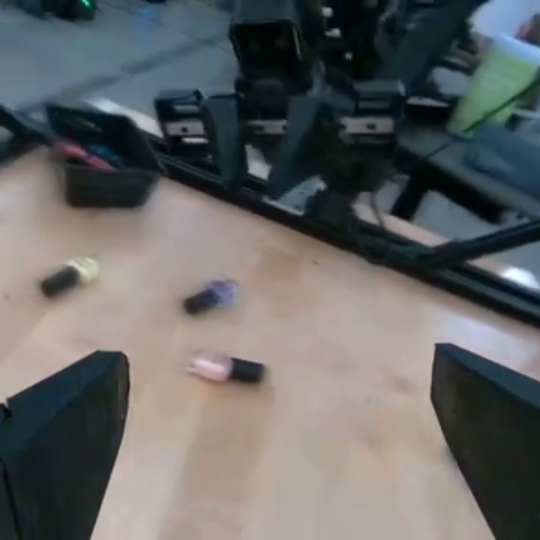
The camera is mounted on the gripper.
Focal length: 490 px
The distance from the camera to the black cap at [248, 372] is 38.2 cm.
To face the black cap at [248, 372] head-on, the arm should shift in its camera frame down.
